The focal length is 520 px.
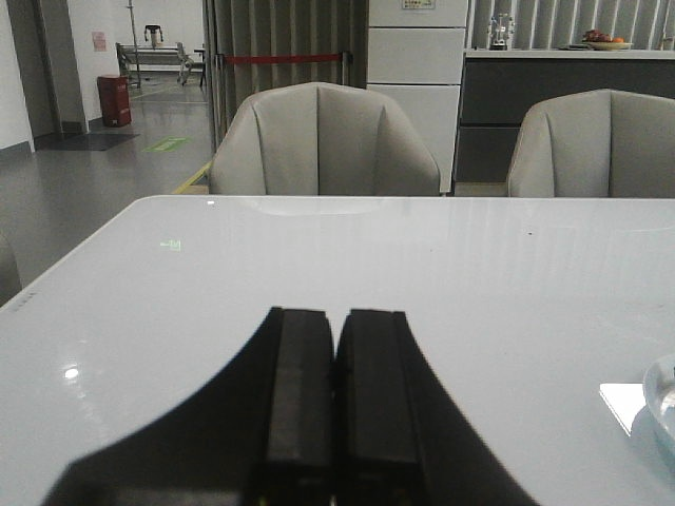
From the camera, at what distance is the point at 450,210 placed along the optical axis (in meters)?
0.846

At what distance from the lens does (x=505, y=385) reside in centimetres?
42.1

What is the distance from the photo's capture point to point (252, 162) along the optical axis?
112.1 centimetres

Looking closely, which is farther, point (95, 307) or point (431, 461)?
point (95, 307)

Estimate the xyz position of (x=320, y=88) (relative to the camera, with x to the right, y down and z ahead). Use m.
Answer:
(-0.043, -0.332, 1.213)

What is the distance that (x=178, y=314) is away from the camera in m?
0.527

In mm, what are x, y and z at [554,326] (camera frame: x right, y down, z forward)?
(210, 94, 506)

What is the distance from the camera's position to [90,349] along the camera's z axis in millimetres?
468

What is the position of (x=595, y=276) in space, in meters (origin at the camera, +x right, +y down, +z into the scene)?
(0.301, 0.055, 0.610)

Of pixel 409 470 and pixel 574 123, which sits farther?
pixel 574 123

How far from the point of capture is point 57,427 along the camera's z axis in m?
0.376

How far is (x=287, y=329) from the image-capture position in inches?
4.16

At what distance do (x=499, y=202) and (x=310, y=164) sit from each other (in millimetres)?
469

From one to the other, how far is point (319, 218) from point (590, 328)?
0.423 metres

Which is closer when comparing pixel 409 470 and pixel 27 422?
pixel 409 470

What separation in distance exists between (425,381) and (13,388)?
0.439 metres

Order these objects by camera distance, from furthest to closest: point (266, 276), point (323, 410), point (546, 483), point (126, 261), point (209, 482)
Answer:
point (126, 261) → point (266, 276) → point (546, 483) → point (323, 410) → point (209, 482)

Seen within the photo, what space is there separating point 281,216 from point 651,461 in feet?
1.899

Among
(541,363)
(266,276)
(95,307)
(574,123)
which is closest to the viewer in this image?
(541,363)

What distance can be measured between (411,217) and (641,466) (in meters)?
0.508

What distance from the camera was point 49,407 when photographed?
1.296 ft

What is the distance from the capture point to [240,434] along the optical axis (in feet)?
0.233

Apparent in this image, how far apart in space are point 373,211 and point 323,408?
76.1cm
